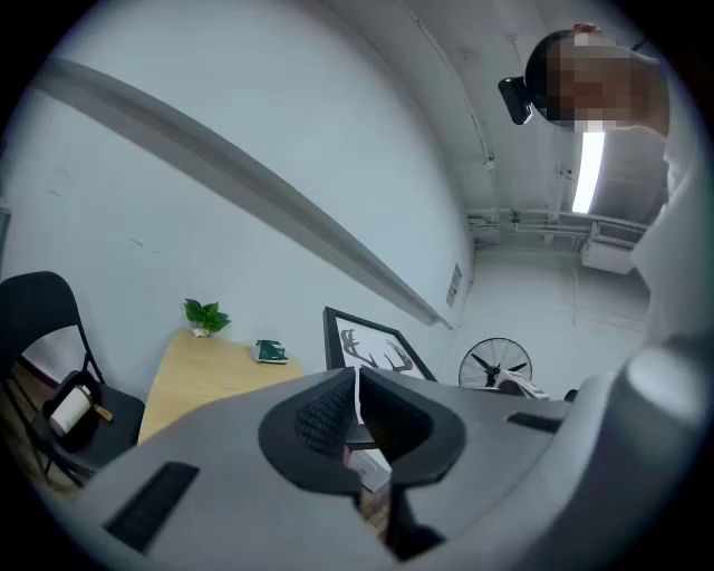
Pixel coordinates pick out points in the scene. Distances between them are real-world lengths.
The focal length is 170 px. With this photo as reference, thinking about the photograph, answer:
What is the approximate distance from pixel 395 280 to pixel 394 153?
38.80 inches

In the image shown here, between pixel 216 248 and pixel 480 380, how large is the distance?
2.475 meters

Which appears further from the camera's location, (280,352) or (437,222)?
(437,222)

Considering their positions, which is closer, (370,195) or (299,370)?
(299,370)

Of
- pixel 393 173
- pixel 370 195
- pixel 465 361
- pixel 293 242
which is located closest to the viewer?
pixel 293 242

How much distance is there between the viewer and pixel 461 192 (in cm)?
201.0

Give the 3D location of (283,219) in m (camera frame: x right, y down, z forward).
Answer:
(-0.384, -0.346, 0.803)

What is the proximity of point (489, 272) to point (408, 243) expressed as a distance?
238.4 cm

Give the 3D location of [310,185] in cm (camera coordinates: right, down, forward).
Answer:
(-21.8, -46.4, 70.1)

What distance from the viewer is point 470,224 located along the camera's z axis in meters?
2.482

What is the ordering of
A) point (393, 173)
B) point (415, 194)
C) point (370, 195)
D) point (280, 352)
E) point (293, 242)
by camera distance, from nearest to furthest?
point (280, 352)
point (293, 242)
point (370, 195)
point (393, 173)
point (415, 194)

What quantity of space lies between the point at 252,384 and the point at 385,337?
21.93 inches

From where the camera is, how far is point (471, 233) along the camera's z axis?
257.5 centimetres

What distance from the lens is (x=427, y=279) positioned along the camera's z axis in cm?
157.3

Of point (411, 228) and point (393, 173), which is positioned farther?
point (411, 228)

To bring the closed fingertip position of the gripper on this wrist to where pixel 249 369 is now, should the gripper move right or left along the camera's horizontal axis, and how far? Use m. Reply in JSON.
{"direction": "left", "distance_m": 0.454}

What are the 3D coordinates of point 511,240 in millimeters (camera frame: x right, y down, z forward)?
(2755, -811, 2352)

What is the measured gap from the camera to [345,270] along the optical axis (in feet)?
3.650

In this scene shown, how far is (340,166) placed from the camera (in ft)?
2.580

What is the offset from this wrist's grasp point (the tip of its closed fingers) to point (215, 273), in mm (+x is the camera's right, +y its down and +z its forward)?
(-657, -107, 528)

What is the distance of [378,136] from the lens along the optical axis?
92.0 cm

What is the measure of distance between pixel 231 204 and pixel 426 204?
58.88 inches

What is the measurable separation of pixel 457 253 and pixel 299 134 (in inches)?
89.31

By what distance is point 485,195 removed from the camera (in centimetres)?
184.4

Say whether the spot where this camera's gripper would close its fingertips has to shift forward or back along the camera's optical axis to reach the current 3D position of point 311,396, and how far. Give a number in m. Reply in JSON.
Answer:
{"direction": "back", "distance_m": 0.040}

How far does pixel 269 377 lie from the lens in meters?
0.606

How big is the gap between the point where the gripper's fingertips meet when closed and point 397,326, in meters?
1.623
